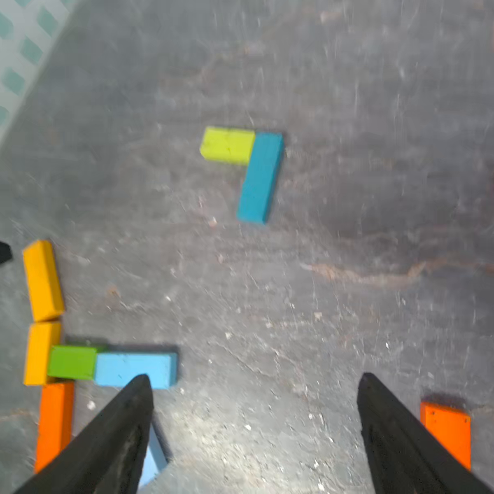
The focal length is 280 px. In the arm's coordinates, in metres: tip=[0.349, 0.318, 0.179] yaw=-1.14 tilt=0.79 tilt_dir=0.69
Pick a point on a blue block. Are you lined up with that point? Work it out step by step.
Blue block: at (269, 143)
Spot straight below the gripper: (302, 354)
Error right in the picture ≈ -0.025 m
Error up in the picture ≈ 0.196 m
Picture right, in the arm's axes = (cos(yaw), sin(yaw)) = (cos(-1.14), sin(-1.14)) = (0.418, -0.909)
Picture up, in the arm's axes = (-sin(yaw), cos(yaw)) = (0.909, 0.418)
Move = error right × picture right + error up × picture up = -0.025 × (0.418, -0.909) + 0.196 × (0.909, 0.418) = (0.168, 0.105) m
Target = tip + move = (0.349, 0.318) + (0.168, 0.105) = (0.517, 0.423) m
Distance to move = √(0.168² + 0.105²) = 0.198 m
Lined up (within 0.02 m)? 0.198 ≥ 0.02, so no
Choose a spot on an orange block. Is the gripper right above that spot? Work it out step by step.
Orange block: at (54, 431)
Spot straight below the gripper: (302, 354)
Error right in the picture ≈ -0.252 m
Error up in the picture ≈ -0.075 m
Picture right, in the arm's axes = (cos(yaw), sin(yaw)) = (cos(-1.14), sin(-1.14)) = (0.418, -0.909)
Picture up, in the arm's axes = (-sin(yaw), cos(yaw)) = (0.909, 0.418)
Move = error right × picture right + error up × picture up = -0.252 × (0.418, -0.909) + (-0.075) × (0.909, 0.418) = (-0.174, 0.198) m
Target = tip + move = (0.349, 0.318) + (-0.174, 0.198) = (0.175, 0.516) m
Distance to move = √((-0.174)² + 0.198²) = 0.264 m
Lined up (within 0.02 m)? 0.264 ≥ 0.02, so no
